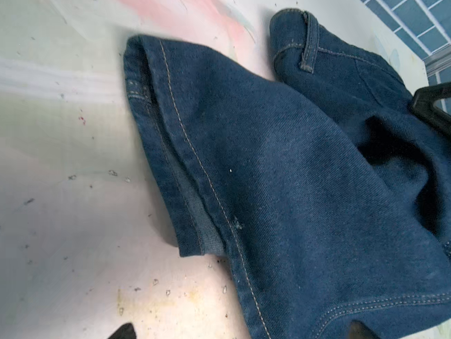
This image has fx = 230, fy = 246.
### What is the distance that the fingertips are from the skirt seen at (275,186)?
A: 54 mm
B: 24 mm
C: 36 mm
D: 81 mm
D: 81 mm

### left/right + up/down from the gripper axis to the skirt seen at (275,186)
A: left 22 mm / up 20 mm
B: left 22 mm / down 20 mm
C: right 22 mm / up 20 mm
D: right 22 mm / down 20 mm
C: right 22 mm / up 20 mm

